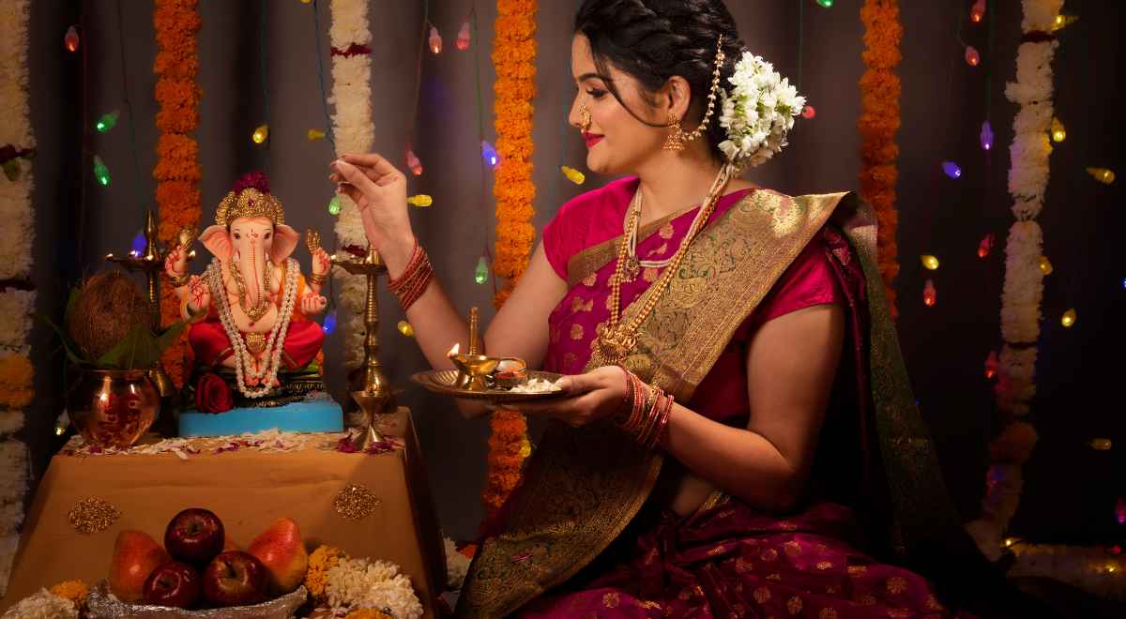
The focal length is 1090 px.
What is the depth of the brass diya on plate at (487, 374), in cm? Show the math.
Edges: (414, 374), (561, 394)
True size ≈ 26.5 cm
Apparent size = √((561 − 414)² + (394 − 374)²) = 148 px
Distance from the camera = focal length × true size / apparent size = 1090 × 26.5 / 148 = 195.2 cm
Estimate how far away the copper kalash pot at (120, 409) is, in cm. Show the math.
Edges: (67, 409), (160, 409)
True size ≈ 20.3 cm
Apparent size = 160 − 67 = 93 px
Distance from the camera = focal length × true size / apparent size = 1090 × 20.3 / 93 = 237.9 cm
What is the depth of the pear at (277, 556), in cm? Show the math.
Edges: (266, 529), (301, 584)
True size ≈ 13.4 cm
Apparent size = √((301 − 266)² + (584 − 529)²) = 65 px
Distance from the camera = focal length × true size / apparent size = 1090 × 13.4 / 65 = 224.7 cm
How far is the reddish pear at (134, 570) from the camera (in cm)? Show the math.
Edges: (150, 535), (113, 593)
True size ≈ 13.5 cm
Apparent size = √((150 − 113)² + (593 − 535)²) = 69 px
Distance from the camera = focal length × true size / apparent size = 1090 × 13.5 / 69 = 213.3 cm
